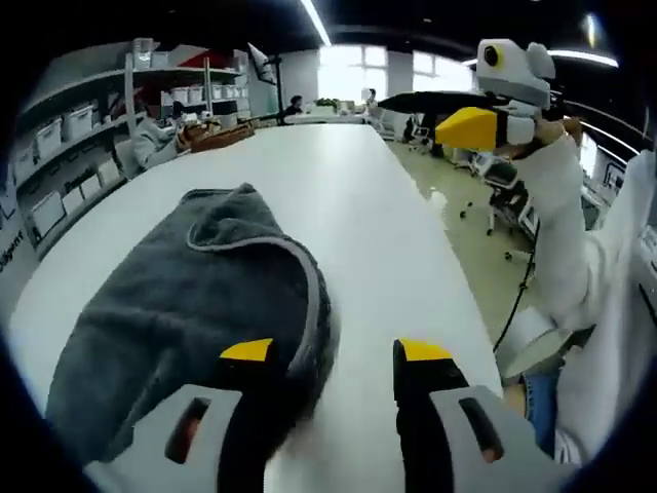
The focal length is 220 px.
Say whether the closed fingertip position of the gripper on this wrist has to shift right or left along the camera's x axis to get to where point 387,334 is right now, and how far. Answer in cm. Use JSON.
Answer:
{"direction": "right", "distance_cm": 4.4}

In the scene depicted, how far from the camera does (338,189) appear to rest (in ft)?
1.23

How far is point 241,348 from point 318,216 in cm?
23.0

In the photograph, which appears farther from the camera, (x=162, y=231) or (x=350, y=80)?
(x=350, y=80)

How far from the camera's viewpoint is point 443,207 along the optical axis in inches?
83.96

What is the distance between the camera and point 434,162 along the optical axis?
3.65m

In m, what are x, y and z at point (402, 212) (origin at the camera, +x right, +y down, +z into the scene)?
(0.103, -0.052, 0.308)

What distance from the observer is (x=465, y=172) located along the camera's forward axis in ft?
10.92

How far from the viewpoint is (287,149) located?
0.68m

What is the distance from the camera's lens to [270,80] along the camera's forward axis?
1399 mm

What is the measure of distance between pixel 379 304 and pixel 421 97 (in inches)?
9.02

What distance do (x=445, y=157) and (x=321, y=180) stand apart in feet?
15.52

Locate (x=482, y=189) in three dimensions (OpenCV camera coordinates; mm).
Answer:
(2266, -870, 2644)

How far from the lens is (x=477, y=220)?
1916 millimetres

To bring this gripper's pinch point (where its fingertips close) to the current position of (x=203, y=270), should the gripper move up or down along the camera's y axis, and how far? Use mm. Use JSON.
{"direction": "up", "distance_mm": 26}

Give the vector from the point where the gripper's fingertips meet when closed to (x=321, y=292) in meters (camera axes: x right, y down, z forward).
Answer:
(-0.006, -0.018, 0.032)

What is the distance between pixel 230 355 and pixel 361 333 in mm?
104

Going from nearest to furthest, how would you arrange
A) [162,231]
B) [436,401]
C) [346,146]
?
[436,401], [162,231], [346,146]

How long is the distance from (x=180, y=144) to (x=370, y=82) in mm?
5410

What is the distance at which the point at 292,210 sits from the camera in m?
0.31

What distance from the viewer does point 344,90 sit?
465.0cm

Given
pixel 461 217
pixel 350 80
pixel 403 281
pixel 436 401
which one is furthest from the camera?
pixel 350 80

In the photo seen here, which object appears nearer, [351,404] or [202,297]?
[351,404]

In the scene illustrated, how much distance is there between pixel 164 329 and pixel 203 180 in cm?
45.7

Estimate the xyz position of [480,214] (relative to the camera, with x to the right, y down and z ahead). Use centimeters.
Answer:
(165.5, -36.8, 201.4)

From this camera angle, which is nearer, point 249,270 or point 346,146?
point 249,270

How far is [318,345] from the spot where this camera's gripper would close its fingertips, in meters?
0.02
